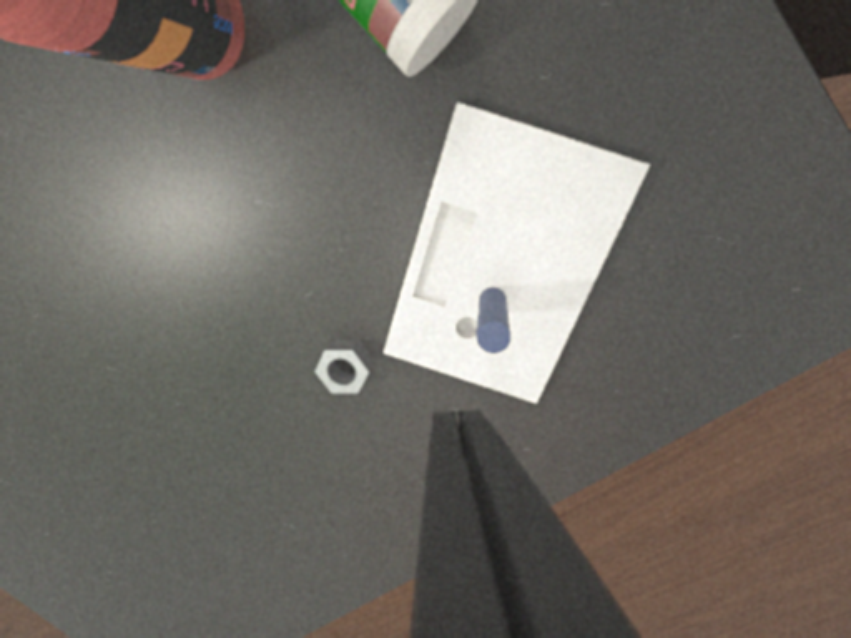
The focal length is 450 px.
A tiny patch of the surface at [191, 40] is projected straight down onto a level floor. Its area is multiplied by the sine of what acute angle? around 0 degrees
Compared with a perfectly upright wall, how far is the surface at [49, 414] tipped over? around 90 degrees
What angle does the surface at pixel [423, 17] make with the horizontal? around 8 degrees
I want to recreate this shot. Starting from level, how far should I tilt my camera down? around 67 degrees
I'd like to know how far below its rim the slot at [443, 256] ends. around 0.008 meters
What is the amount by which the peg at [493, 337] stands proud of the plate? around 0.067 meters
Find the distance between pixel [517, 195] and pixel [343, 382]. around 0.199 meters
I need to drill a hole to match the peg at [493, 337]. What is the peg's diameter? around 0.021 meters
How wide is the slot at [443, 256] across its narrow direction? around 0.026 meters
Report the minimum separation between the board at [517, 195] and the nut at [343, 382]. around 0.018 meters
